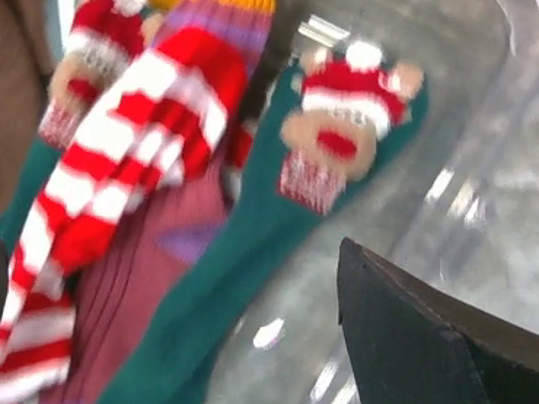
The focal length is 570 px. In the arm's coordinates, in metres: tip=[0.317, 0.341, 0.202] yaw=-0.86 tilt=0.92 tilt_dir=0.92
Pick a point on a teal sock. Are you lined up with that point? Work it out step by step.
Teal sock: at (156, 394)
Going straight down, the gripper lands at: (255, 226)
Gap right in the image ~ -0.052 m
Gap up in the image ~ -0.087 m
Image right, in the arm's axes = (cos(yaw), sin(yaw)) = (cos(-0.86), sin(-0.86)) = (0.652, -0.758)
Image up, in the arm's axes = (-sin(yaw), cos(yaw)) = (0.758, 0.652)
Move = gap right * image right + gap up * image up = -0.052 * (0.652, -0.758) + (-0.087) * (0.758, 0.652) = (-0.100, -0.017) m
New position = tip + move = (0.317, 0.341) + (-0.100, -0.017) = (0.217, 0.324) m
Length of the move = sqrt((-0.100)**2 + (-0.017)**2) = 0.101 m
Lined up (within 0.02 m)? 0.101 >= 0.02, so no
